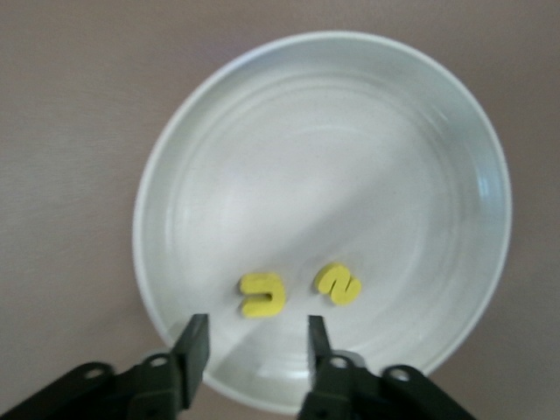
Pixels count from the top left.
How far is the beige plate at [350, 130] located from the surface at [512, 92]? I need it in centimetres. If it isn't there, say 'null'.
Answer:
~10.2cm
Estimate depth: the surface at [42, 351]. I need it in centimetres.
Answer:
~18.4cm
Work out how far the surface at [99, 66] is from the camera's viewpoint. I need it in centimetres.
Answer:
~16.3cm
